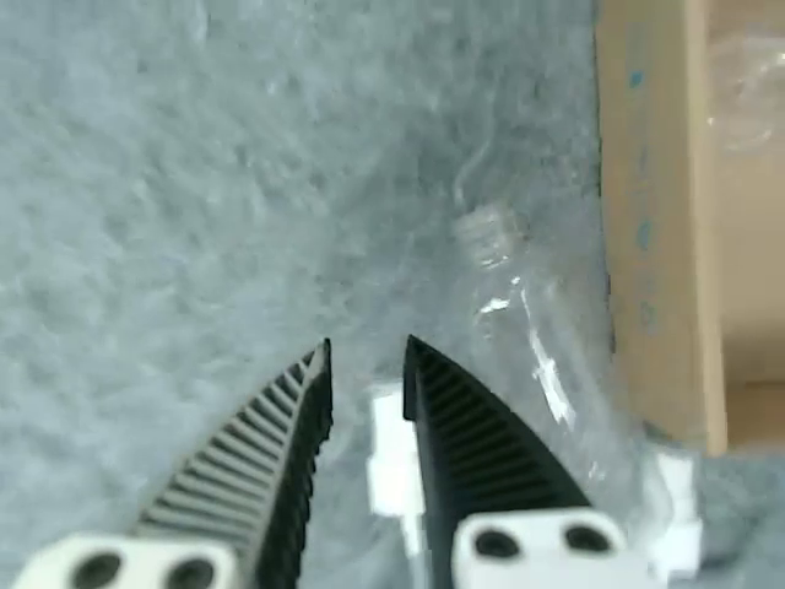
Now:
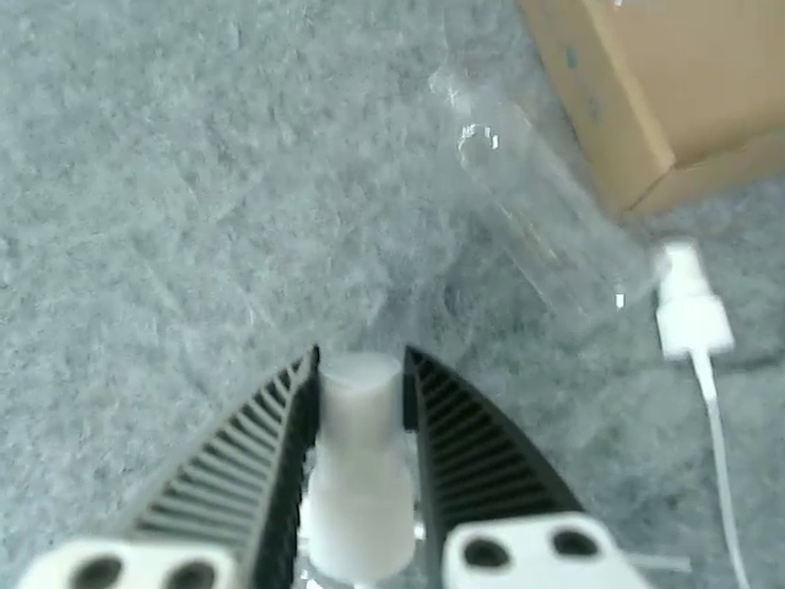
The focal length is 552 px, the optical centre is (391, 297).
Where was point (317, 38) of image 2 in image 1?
[322, 62]
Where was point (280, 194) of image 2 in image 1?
[240, 280]
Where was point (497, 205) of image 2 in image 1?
[502, 356]
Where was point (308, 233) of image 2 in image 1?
[270, 340]
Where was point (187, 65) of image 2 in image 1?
[126, 52]
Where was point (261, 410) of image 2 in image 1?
on the gripper
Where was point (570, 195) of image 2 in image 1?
[587, 363]
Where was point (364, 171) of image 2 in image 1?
[354, 275]
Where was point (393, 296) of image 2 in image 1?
[360, 436]
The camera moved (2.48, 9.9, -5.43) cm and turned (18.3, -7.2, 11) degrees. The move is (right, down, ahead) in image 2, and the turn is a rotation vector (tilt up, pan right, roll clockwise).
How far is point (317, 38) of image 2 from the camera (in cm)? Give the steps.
In image 1: (322, 62)
Lens distortion: small
Without the rotation = (322, 62) rotated by (-18.3, 7.2, -11) degrees = (371, 261)
Parallax in y = 261 - 38 = 223 px
Pixels from centre = 261 - 297 = -36 px
Depth = (focal length × move down - pixels from centre × move ahead) / parallax = (552 × 9.9 - (-36) × (-5.43)) / 223 = (5464.8 - 195.48) / 223 = 5269.32 / 223 = 23.6 cm
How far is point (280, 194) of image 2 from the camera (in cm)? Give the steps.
In image 1: (240, 280)
Lens distortion: small
Without the rotation = (240, 280) rotated by (-18.3, 7.2, -11) degrees = (324, 482)
Parallax in y = 482 - 194 = 288 px
Pixels from centre = 482 - 297 = 185 px
Depth = (focal length × move down - pixels from centre × move ahead) / parallax = (552 × 9.9 - 185 × (-5.43)) / 288 = (5464.8 - (-1004.55)) / 288 = 6469.35 / 288 = 22.5 cm
